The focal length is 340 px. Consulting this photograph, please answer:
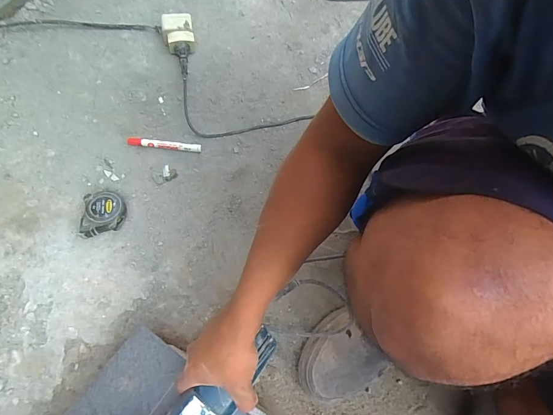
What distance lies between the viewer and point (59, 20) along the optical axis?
764 mm

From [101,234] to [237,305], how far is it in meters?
0.361

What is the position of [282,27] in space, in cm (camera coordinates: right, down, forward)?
(1.4, -45.6, 85.5)

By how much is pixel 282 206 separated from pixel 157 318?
14.35 inches

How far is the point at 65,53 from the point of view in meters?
0.747

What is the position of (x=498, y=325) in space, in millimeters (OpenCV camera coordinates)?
(104, 56, 168)

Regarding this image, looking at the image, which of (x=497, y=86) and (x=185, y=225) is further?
(x=185, y=225)

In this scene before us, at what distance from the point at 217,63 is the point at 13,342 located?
2.200ft

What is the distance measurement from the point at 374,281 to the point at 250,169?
0.516m

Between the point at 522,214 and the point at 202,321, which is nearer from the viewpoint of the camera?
the point at 522,214

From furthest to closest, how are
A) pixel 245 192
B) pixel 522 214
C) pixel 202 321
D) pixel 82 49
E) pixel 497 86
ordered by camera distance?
pixel 82 49 > pixel 245 192 > pixel 202 321 > pixel 497 86 > pixel 522 214

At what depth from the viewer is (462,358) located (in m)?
0.180

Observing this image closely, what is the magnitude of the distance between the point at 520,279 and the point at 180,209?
0.569 metres

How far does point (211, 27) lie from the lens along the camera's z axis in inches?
32.76

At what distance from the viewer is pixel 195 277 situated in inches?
23.57

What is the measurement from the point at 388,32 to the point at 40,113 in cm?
72.6

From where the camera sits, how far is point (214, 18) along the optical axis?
0.847 meters

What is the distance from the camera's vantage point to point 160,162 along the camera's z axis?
68.3 centimetres

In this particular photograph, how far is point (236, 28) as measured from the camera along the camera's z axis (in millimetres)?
840

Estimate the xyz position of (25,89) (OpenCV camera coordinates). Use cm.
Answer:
(-54.6, -25.6, 70.0)

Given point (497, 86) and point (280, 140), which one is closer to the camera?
point (497, 86)

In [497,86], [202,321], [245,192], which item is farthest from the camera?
[245,192]

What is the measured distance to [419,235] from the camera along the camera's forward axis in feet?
0.638
